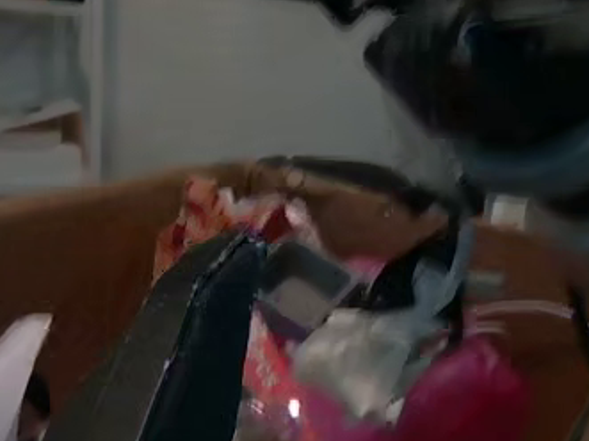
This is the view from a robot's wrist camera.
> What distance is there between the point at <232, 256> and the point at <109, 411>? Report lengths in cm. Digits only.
2.8
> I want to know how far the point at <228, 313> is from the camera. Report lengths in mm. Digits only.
92
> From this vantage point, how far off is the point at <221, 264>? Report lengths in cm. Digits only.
9.2
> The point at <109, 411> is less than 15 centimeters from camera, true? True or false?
true
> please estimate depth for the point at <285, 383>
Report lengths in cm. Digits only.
26.7
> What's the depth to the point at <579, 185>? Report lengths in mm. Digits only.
189
